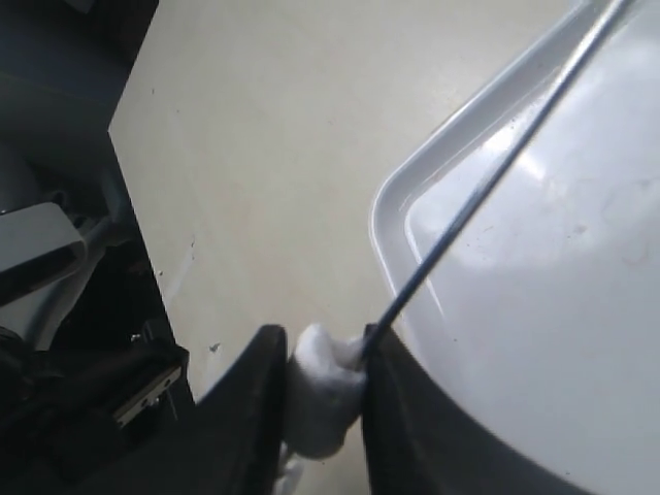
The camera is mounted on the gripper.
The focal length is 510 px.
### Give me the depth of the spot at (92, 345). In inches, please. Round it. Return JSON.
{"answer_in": 42}

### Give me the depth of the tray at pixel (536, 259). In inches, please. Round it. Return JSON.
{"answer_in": 8}

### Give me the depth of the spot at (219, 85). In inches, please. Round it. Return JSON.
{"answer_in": 20}

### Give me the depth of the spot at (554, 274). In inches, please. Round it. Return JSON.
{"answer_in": 8}

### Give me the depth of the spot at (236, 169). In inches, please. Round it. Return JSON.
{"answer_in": 17}

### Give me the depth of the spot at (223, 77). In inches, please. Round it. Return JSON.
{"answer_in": 20}

